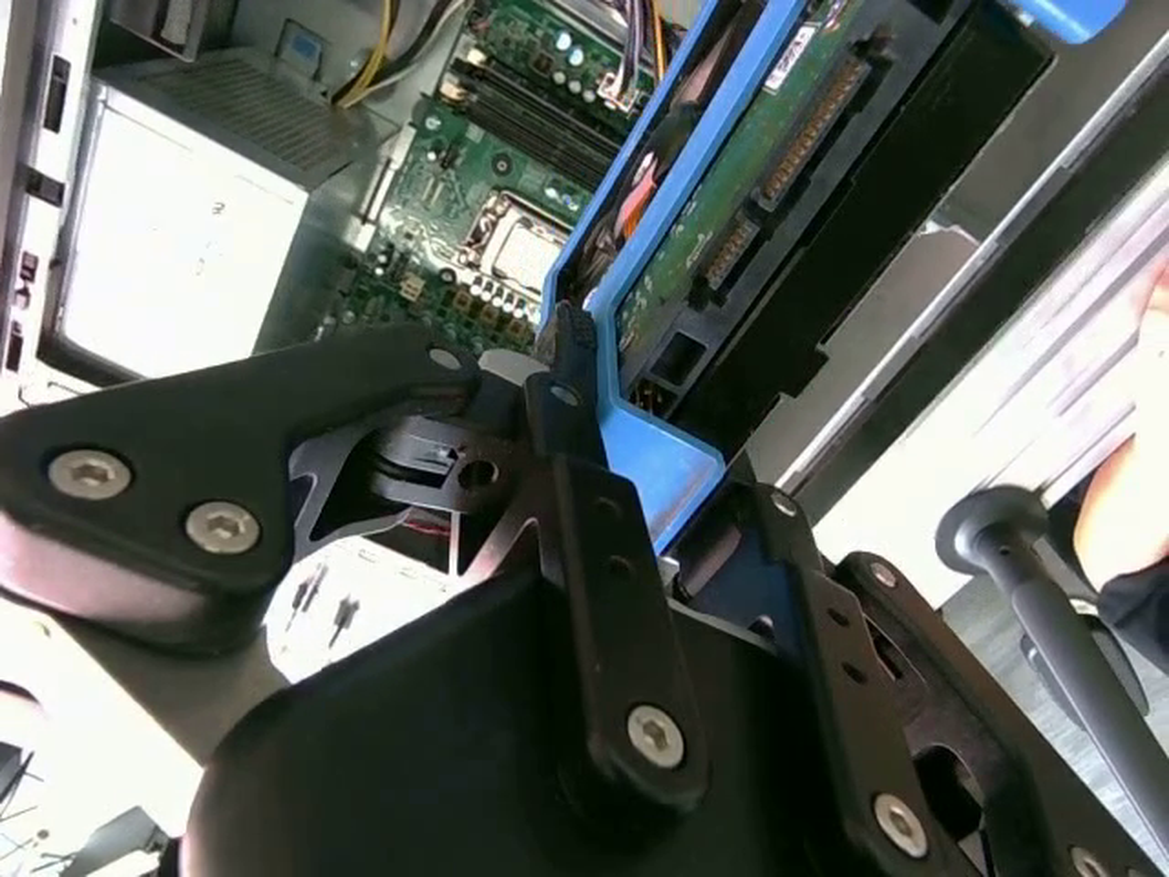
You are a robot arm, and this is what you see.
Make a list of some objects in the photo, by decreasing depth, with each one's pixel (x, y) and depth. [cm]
1. black metal rod: [1137, 760]; 45.9 cm
2. green motherboard: [488, 189]; 41.2 cm
3. green motherboard: [813, 79]; 11.1 cm

